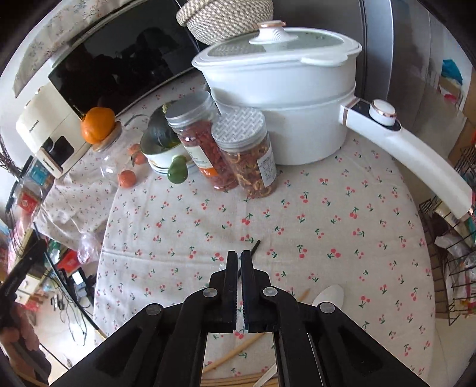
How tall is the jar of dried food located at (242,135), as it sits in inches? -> 4.6
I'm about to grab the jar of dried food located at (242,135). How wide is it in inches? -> 2.0
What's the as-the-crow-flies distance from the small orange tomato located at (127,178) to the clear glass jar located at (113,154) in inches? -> 2.6
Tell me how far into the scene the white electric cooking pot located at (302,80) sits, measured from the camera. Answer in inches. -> 5.4
